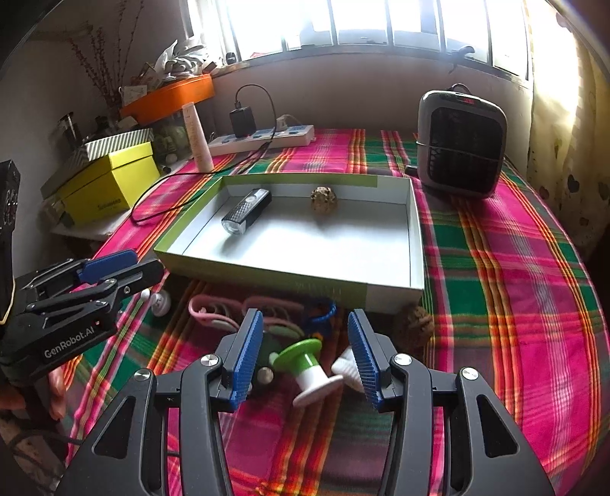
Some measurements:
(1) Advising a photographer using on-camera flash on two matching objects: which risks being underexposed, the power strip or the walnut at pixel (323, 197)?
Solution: the power strip
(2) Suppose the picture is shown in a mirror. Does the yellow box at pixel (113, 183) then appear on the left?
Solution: no
